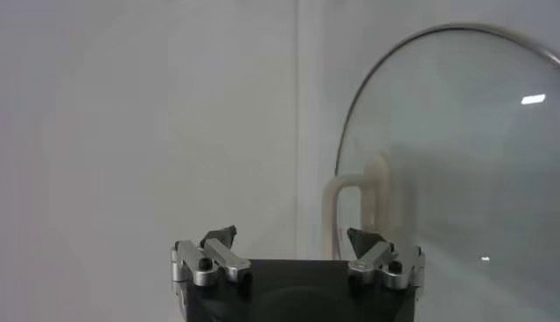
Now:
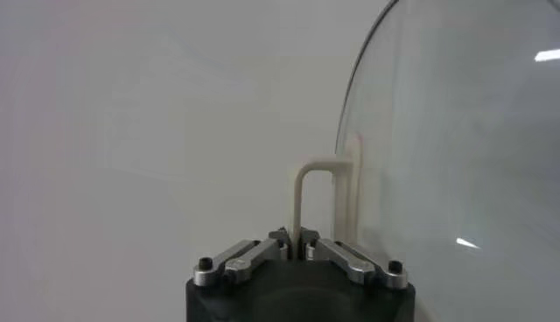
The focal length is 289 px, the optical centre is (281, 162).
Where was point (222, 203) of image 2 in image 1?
[117, 250]
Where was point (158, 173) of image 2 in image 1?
[31, 223]
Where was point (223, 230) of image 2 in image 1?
[120, 281]
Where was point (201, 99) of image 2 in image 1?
[84, 132]
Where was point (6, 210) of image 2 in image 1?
out of view
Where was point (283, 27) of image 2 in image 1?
[176, 54]
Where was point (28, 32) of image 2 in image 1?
out of view
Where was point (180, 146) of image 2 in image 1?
[60, 188]
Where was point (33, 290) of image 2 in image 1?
out of view
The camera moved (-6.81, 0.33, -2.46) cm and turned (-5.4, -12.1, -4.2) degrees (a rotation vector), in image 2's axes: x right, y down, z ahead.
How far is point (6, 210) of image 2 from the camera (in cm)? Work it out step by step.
Match in image 1: out of view, so can't triangulate
Depth ≈ 65.5 cm
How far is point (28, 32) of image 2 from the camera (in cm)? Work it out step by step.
Match in image 1: out of view, so can't triangulate
Depth ≈ 57.5 cm
